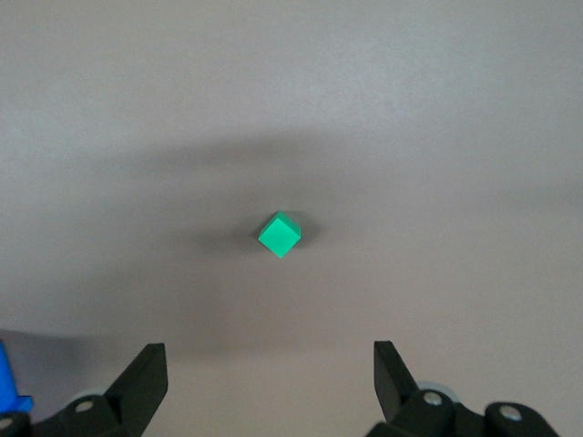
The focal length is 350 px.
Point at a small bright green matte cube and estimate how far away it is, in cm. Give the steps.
Position in the image: (280, 234)
Edge pixels: (269, 248), (292, 221)
Span in pixels = √((292 − 269)² + (248 − 221)²) = 35 px
True span ≈ 4.2 cm
Distance from the camera = focal length × true span ÷ span in pixels = 350 × 4.2 ÷ 35 = 42.0 cm
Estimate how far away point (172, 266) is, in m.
0.45
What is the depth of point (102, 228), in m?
0.44
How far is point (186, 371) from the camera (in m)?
0.50
